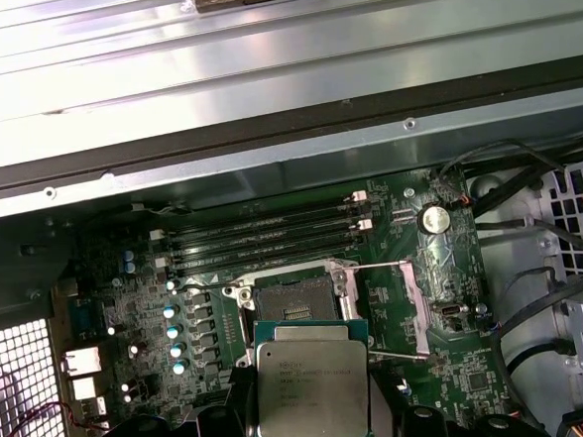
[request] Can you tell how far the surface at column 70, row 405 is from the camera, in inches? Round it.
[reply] Somewhere near 10 in.
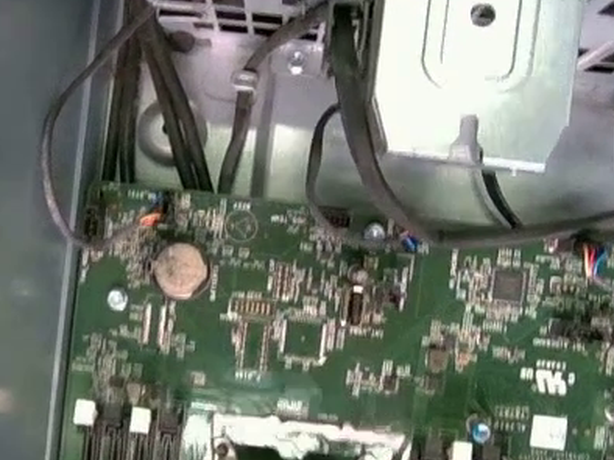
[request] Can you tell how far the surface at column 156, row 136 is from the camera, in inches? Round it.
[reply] Somewhere near 10 in.
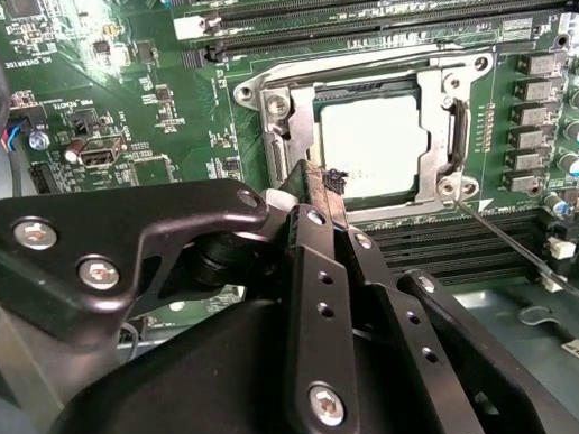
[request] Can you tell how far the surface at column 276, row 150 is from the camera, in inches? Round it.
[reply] Somewhere near 7 in.
